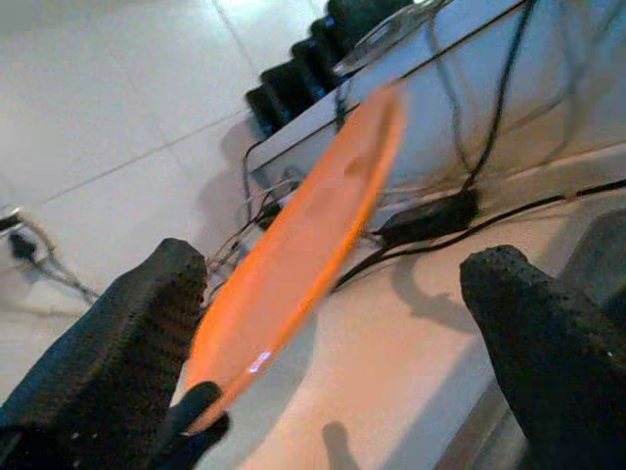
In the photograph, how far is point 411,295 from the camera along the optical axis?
417 millimetres

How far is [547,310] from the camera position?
0.071 metres

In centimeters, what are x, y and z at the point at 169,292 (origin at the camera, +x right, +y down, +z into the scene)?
(-2.8, 1.2, 7.8)

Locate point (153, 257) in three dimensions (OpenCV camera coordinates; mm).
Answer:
(-35, 6, 87)

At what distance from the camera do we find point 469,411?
23.9 cm

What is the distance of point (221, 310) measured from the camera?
31.0cm

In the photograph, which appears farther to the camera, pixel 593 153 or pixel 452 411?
pixel 593 153

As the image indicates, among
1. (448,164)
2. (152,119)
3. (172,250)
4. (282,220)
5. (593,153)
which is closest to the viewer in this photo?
(172,250)

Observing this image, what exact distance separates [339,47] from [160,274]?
2.025 ft

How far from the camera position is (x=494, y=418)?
0.739ft

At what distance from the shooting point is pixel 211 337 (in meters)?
0.290

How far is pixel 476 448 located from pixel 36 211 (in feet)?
2.474

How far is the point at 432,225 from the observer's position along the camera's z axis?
50.6 centimetres

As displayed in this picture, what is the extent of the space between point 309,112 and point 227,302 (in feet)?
1.382

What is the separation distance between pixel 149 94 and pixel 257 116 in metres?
0.228

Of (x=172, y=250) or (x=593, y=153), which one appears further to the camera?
(x=593, y=153)

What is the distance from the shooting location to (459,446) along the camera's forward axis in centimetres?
21.8

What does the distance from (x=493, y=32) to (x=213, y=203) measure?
637 millimetres

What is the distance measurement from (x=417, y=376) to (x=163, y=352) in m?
0.259

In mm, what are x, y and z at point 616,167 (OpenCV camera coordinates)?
(287, -58, 363)

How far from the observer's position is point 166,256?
8.7 cm

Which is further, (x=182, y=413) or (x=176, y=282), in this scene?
(x=182, y=413)

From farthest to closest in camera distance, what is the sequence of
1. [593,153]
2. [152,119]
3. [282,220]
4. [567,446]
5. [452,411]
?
1. [152,119]
2. [593,153]
3. [282,220]
4. [452,411]
5. [567,446]
